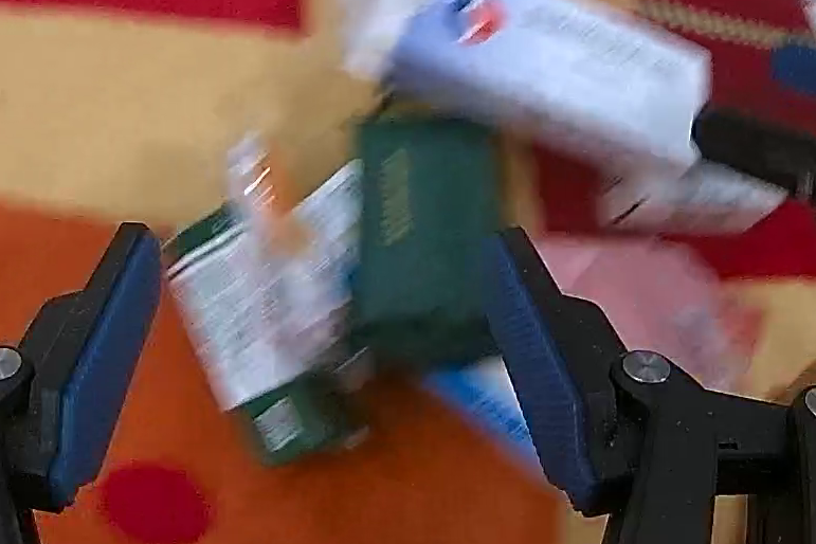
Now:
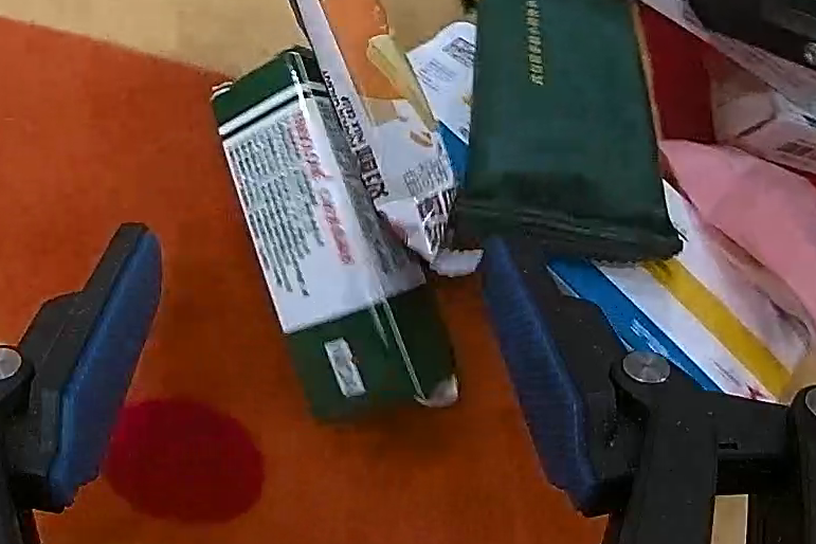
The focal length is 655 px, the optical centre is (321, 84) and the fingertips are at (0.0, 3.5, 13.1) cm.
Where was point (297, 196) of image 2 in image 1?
[230, 312]
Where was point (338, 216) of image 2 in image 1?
[255, 327]
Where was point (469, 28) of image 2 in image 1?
[359, 169]
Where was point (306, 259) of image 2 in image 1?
[241, 355]
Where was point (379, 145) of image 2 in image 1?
[288, 280]
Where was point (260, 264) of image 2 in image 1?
[203, 362]
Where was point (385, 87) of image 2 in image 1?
[292, 239]
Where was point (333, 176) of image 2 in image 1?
[257, 296]
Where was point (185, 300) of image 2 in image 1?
[152, 391]
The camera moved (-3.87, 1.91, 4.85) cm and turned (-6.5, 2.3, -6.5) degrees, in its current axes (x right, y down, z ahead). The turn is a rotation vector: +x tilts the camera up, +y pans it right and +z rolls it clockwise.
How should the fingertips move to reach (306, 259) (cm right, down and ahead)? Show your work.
Same point in image 1: (241, 355)
Lens distortion: too large to triangulate
Estimated depth ≈ 12.6 cm
Right of the camera = (x − centre x) × depth / focal length = (306 − 321) × 12.6 / 655 = -0.3 cm
Down from the camera = (y − centre y) × depth / focal length = (259 − 84) × 12.6 / 655 = 3.4 cm
From the fingertips = (right, down, depth) − fingertips = (-0.3, 3.4, 12.6) − (0.0, 3.5, 13.1) = (-0.3, -0.1, -0.5) cm
Would closing now pinch that exact spot? yes
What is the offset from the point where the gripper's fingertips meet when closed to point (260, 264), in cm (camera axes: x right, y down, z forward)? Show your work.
Same point in image 1: (203, 362)
Lens distortion: too large to triangulate
Estimated depth ≈ 12.9 cm
Right of the camera = (x − centre x) × depth / focal length = (260 − 321) × 12.9 / 655 = -1.2 cm
Down from the camera = (y − centre y) × depth / focal length = (264 − 84) × 12.9 / 655 = 3.5 cm
From the fingertips = (right, down, depth) − fingertips = (-1.2, 3.5, 12.9) − (0.0, 3.5, 13.1) = (-1.2, 0.0, -0.2) cm
Would closing now pinch that exact spot? yes
